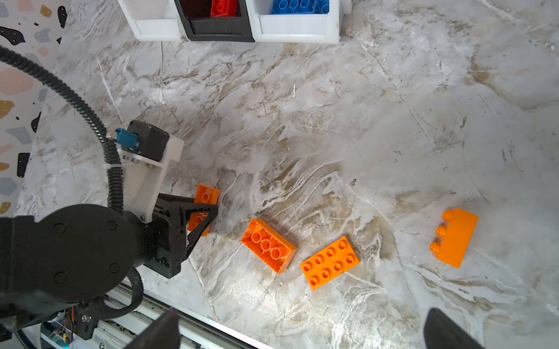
> Which is nearer to the camera, would you say: the point at [257, 130] or the point at [503, 238]?
point at [503, 238]
> How far back from the lens is the point at [405, 0] in mm? Number only.
296
> Give the depth of the point at [12, 306] relative to the camera. (in mm) Number only.
180
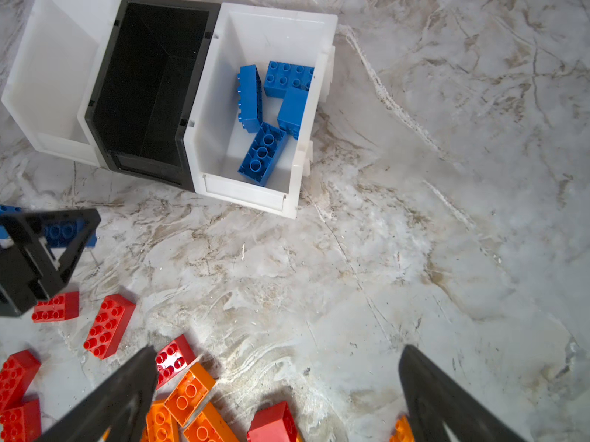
> How far back from the lens is the point at [232, 46] in mm? Number only.
263
> Give the depth of the point at [139, 67] relative to the camera. (in mm) Number only.
292
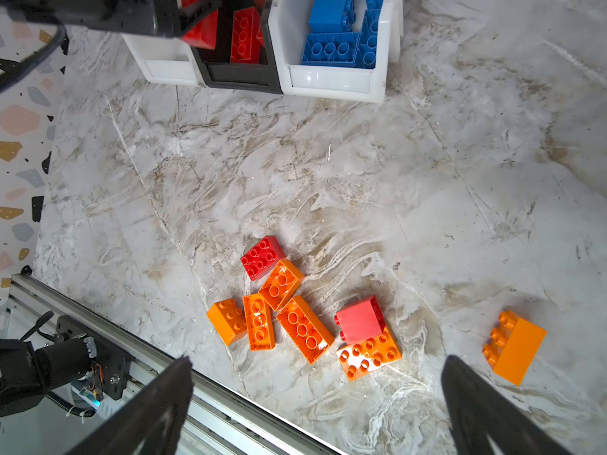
> How far back from the lens is the point at [472, 355] in mm? Number only.
234
> Give the depth of the point at [280, 116] relative to the camera. (in mm) Number only.
334
